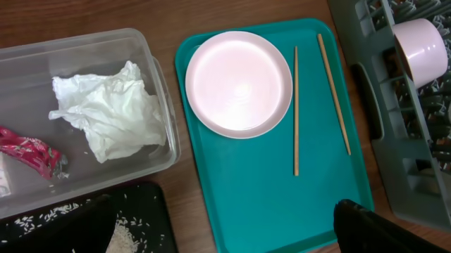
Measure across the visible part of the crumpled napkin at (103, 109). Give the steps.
Actual size ~ 13.4 cm
Endpoints: (95, 74), (116, 158)
Size in the image = sqrt((116 - 95)**2 + (158 - 74)**2) = 87 px
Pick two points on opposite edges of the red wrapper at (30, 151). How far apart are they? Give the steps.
Actual size ~ 3.8 cm
Endpoints: (24, 163), (39, 139)
Size in the image = sqrt((39 - 24)**2 + (163 - 139)**2) = 28 px
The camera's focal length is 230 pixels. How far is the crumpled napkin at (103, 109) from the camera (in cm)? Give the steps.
Distance from the camera = focal length * actual size / size in the image = 230 * 13.4 / 87 = 35.4 cm
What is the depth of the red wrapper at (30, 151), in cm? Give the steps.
Distance from the camera = focal length * actual size / size in the image = 230 * 3.8 / 28 = 31.2 cm
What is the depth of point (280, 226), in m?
0.409
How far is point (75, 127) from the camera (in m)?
0.360
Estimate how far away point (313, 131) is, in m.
0.431
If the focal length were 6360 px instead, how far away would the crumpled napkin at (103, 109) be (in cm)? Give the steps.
Distance from the camera = focal length * actual size / size in the image = 6360 * 13.4 / 87 = 979.6 cm
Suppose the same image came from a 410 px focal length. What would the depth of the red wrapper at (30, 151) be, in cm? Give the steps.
Distance from the camera = focal length * actual size / size in the image = 410 * 3.8 / 28 = 55.6 cm
